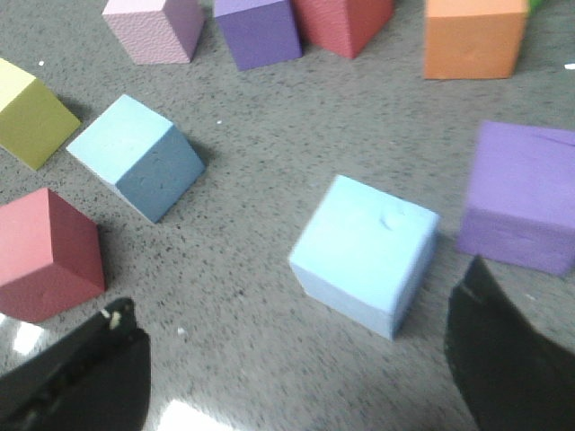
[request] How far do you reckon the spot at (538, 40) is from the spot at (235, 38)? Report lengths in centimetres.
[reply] 23.9
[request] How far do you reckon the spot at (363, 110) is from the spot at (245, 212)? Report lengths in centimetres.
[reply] 12.3
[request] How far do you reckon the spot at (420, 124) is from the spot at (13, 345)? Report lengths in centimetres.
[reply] 33.6
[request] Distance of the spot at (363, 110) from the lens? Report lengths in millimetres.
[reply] 349
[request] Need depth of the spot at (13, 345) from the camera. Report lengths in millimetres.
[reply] 319
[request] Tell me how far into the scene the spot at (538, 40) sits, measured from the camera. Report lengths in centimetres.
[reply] 34.6
